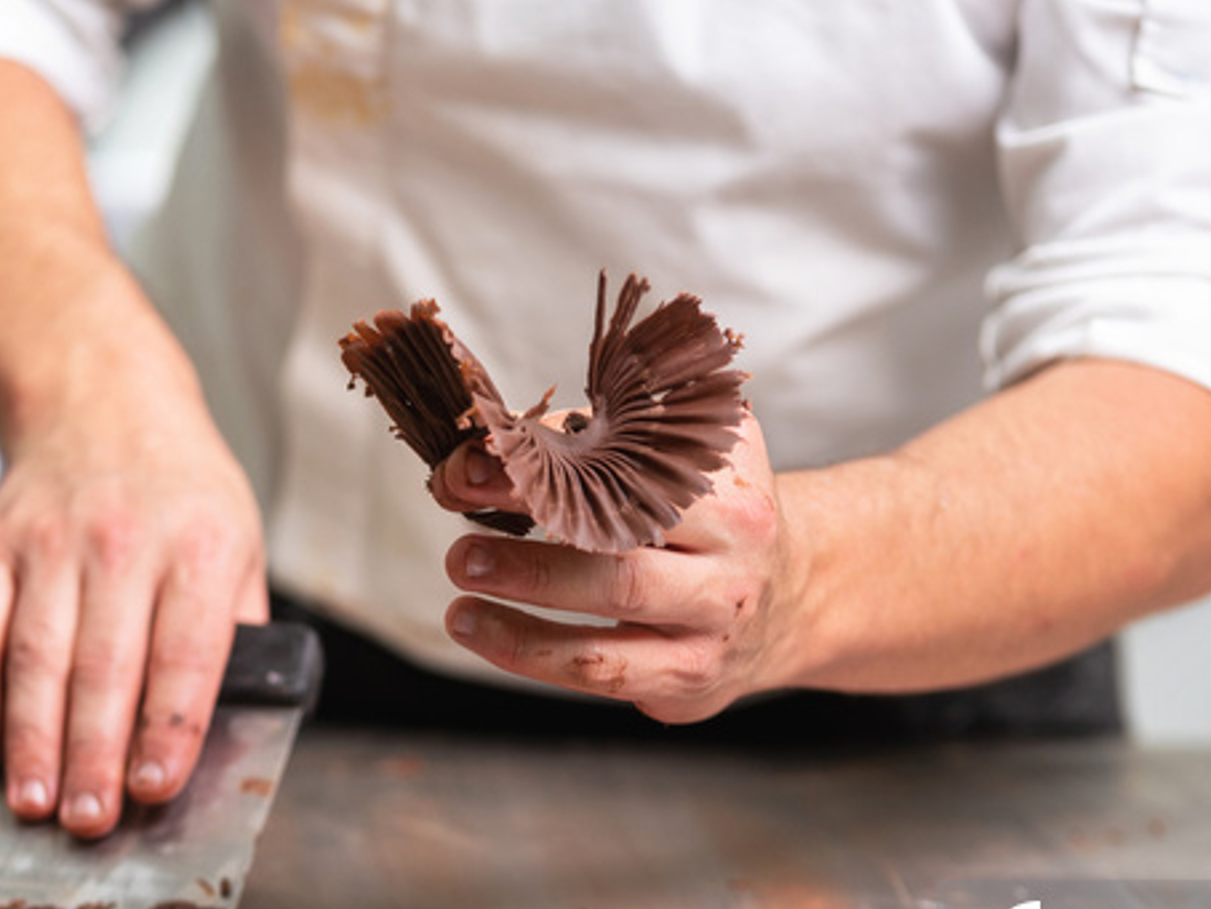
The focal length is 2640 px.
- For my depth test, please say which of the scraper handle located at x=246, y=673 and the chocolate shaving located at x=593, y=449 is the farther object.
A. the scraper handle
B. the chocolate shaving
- A
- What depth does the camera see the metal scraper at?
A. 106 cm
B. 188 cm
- A
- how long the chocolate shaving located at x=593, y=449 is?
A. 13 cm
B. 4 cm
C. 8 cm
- A
